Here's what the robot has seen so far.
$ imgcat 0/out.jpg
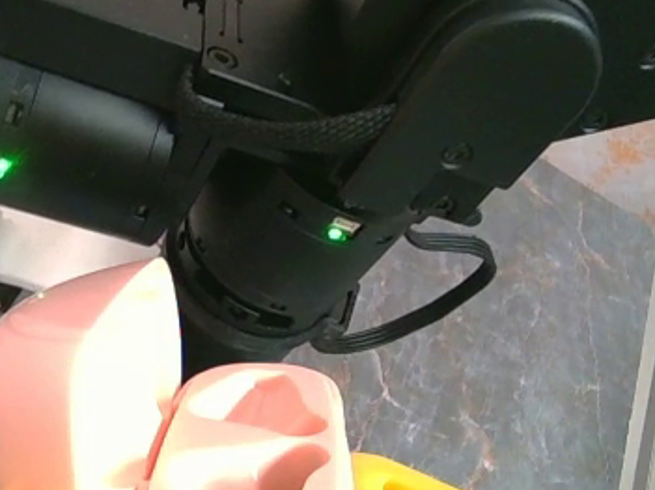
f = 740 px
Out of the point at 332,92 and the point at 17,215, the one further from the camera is the point at 17,215.
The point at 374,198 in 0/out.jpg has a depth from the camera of 6.4 inches.
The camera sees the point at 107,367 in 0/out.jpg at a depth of 2.8 inches.
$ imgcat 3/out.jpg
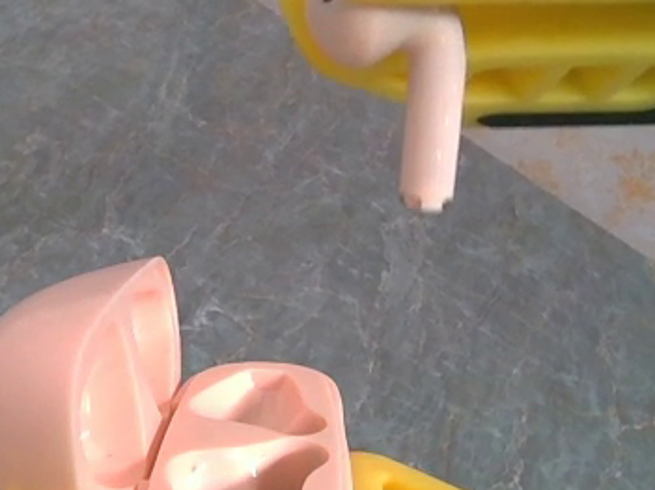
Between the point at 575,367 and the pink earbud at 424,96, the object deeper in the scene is the point at 575,367.
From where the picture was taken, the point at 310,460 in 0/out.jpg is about 3.1 inches away.
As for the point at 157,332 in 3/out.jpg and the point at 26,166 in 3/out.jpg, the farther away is the point at 26,166 in 3/out.jpg.
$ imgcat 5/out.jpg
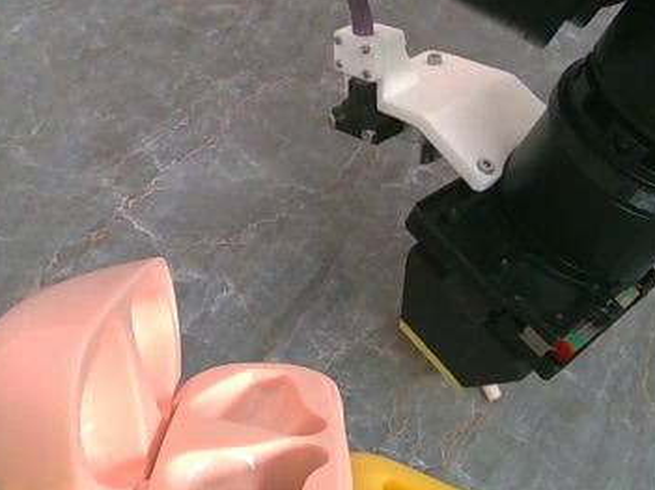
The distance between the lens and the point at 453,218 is 9.6 inches.
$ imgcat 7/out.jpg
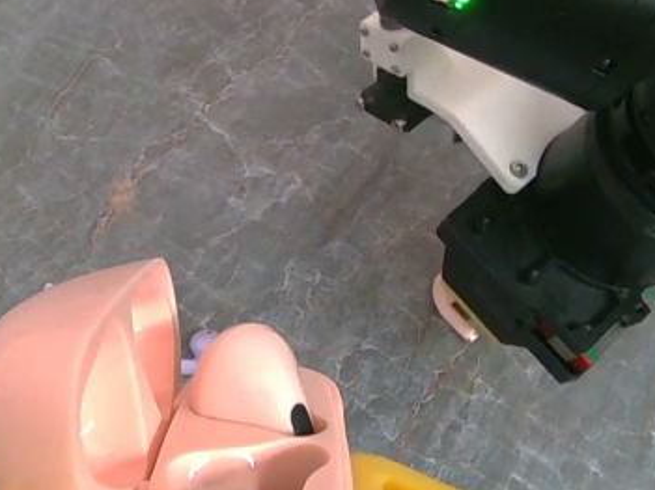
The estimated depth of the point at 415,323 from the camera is 13.3 inches.
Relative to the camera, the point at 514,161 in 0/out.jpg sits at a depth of 6.1 inches.
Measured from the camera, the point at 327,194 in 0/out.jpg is 7.1 inches away.
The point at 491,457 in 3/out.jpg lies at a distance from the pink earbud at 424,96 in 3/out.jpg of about 13.1 inches.
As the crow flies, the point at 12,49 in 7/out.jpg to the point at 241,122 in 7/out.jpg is 4.9 inches.
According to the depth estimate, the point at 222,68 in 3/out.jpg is 23.0 inches from the camera.
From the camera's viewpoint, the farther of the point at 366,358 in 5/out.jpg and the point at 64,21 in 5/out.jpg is the point at 64,21 in 5/out.jpg.
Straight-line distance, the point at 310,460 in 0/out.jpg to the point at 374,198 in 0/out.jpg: 3.6 inches.
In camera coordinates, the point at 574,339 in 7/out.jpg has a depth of 9.5 inches.
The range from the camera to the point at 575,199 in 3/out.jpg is 26.8 inches.
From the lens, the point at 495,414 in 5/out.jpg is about 12.7 inches away.
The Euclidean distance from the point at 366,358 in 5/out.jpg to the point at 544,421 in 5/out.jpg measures 3.2 inches.
